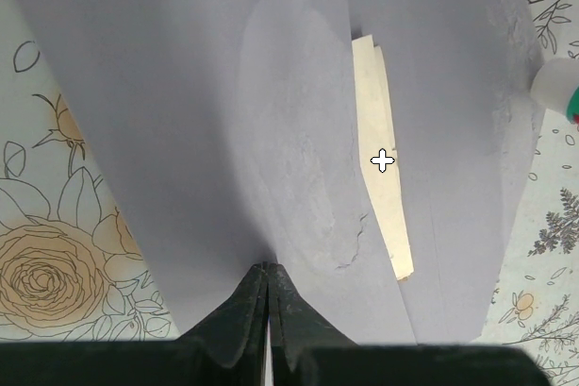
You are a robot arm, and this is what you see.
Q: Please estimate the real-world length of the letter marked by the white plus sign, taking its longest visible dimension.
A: 94 millimeters.
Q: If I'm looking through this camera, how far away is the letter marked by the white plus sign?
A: 150 millimeters, roughly.
